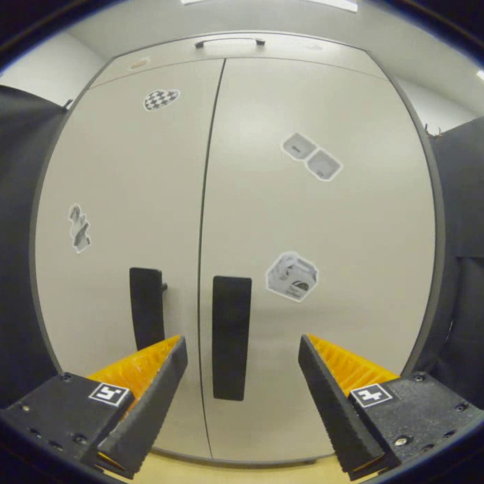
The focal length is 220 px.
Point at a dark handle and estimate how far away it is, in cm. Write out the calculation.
Pixel: (226, 334)
Opposite edges: (212, 337), (248, 339)
Size in the image = sqrt((248 - 212)^2 + (339 - 337)^2) = 36 px
Real size ≈ 3.1 cm
Distance = focal length * real size / size in the image = 220 * 3.1 / 36 = 18.9 cm
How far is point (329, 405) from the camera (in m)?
0.076
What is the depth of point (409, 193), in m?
0.188
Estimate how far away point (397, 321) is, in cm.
19.4
